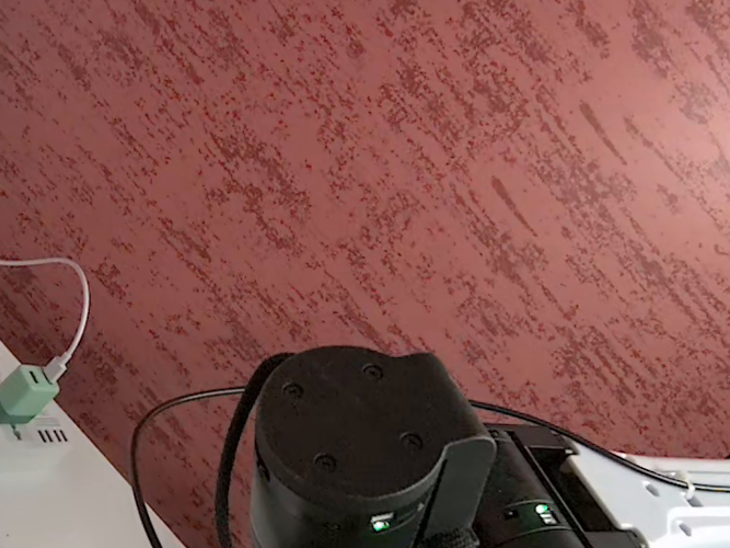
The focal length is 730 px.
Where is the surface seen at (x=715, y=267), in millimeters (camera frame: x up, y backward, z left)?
(-2, -794, -294)

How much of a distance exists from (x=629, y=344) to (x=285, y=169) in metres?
0.361

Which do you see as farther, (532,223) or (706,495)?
(532,223)

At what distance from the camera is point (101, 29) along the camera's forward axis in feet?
2.275

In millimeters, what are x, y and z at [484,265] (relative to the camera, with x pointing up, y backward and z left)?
(3, -775, -102)

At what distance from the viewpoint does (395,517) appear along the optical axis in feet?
0.811

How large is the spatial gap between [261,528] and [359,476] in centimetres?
5.0

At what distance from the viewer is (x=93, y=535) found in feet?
1.975

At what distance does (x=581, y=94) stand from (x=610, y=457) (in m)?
0.422

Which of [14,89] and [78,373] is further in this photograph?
[78,373]

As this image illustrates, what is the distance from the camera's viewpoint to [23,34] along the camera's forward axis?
68.7 centimetres

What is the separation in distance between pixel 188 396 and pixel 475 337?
287 mm

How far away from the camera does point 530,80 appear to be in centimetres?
74.3

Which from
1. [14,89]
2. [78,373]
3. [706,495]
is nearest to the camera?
[706,495]

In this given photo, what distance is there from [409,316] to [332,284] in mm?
81

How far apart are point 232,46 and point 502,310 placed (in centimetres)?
35.0

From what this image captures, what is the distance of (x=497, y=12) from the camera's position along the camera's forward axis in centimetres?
72.8

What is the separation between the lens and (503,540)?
0.311m

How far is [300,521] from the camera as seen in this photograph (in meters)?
0.243

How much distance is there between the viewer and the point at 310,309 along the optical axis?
0.770 meters

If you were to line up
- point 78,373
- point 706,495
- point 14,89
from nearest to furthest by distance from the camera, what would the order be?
point 706,495, point 14,89, point 78,373

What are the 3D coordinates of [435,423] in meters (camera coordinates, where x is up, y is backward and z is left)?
(-0.047, -0.258, -0.021)
